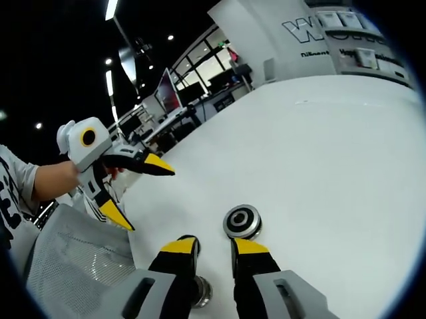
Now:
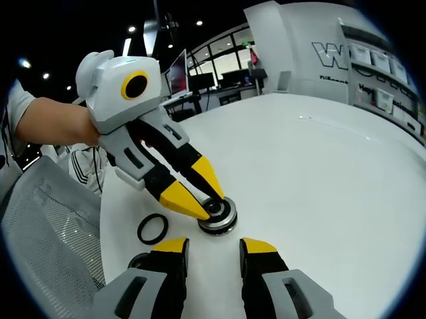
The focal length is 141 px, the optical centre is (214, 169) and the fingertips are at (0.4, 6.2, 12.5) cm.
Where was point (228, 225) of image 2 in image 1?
[254, 229]
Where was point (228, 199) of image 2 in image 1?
[248, 206]
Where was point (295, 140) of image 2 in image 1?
[295, 129]
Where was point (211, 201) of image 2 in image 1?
[234, 211]
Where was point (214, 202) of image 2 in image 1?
[237, 212]
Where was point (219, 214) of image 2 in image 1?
[244, 223]
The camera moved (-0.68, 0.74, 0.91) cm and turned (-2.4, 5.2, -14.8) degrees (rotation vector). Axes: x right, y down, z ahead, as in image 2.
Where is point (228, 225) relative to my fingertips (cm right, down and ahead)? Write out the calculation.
Same point in image 1: (254, 229)
Lens distortion: small
Corrected for the turn = (254, 229) rotated by (2.4, -5.2, 14.8) degrees = (225, 228)
Shift in x = 225 − 228 = -3 px, too small to triangulate
Depth ≈ 13.0 cm
Right of the camera ≈ 1.4 cm
Down from the camera ≈ 5.5 cm
From the fingertips = (right, down, depth) − fingertips = (1.4, 5.5, 13.0) − (0.4, 6.2, 12.5) = (1.0, -0.7, 0.5) cm
Between the fingers? yes
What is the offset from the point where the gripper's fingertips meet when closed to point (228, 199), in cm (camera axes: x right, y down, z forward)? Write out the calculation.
Same point in image 1: (248, 206)
Lens distortion: small
Corrected for the turn = (248, 206) rotated by (2.4, -5.2, 14.8) degrees = (225, 205)
Shift in y = 205 − 199 = 6 px, too small to triangulate
Depth ≈ 14.6 cm
Right of the camera = (x − centre x) × depth ÷ focal length = (228 − 214) × 14.6 ÷ 141 = 1.4 cm
Down from the camera = (y − centre y) × depth ÷ focal length = (199 − 169) × 14.6 ÷ 141 = 3.1 cm
From the fingertips = (right, down, depth) − fingertips = (1.4, 3.1, 14.6) − (0.4, 6.2, 12.5) = (1.0, -3.1, 2.1) cm
Between the fingers? no
